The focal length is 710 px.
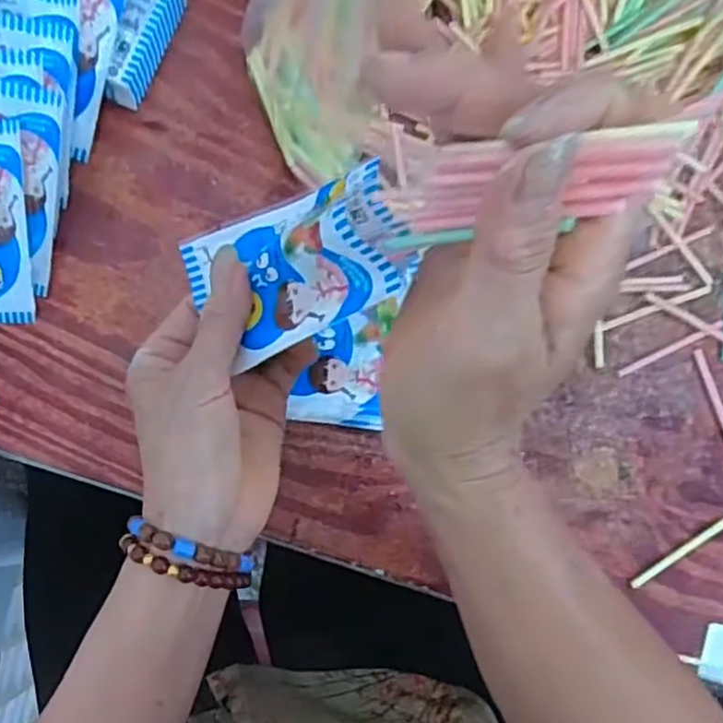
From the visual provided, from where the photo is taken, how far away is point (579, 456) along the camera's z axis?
43.8 centimetres

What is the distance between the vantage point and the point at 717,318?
1.536 feet

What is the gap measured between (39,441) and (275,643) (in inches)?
10.62

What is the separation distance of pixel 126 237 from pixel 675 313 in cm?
30.9

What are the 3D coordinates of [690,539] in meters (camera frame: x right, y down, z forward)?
(0.171, 0.105, 0.437)

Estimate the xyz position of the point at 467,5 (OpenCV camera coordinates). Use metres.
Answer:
(0.044, -0.184, 0.467)

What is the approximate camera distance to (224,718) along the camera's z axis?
1.387 ft

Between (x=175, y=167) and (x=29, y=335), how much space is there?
129 millimetres

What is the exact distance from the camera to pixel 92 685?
274mm

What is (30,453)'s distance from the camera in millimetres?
378

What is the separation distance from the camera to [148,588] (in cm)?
28.9

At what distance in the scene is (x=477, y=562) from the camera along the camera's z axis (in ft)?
0.953

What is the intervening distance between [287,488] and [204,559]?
4.68 inches

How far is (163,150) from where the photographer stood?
1.414ft

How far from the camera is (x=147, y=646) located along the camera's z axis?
0.283m

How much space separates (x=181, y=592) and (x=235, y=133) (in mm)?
274

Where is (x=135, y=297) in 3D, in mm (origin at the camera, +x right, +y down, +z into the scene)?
(-135, -35, 409)
